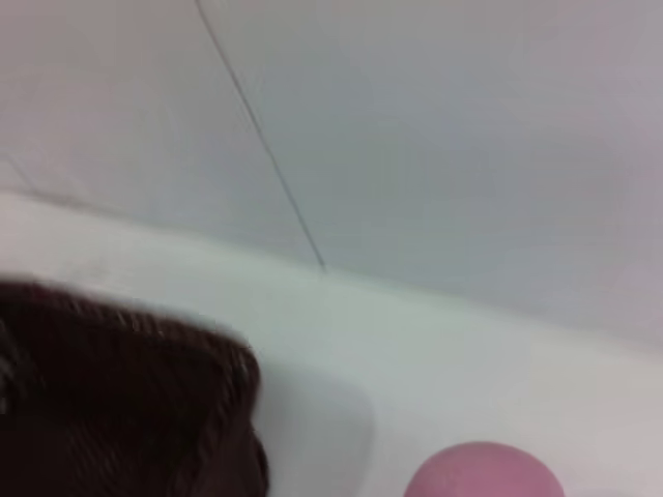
camera-to-point at (5, 431) minus camera-to-point at (640, 104)?
around 197 millimeters

camera-to-point at (601, 391) minus camera-to-point at (338, 16)?
around 76 millimeters

When you look at this picture and think about how far things are from the camera, which would you say is nearer, the point at (632, 400) or the point at (448, 23)?
the point at (448, 23)

Roughly how far is the point at (601, 391) from the point at (448, 23) in the actual scene?
around 250 millimeters

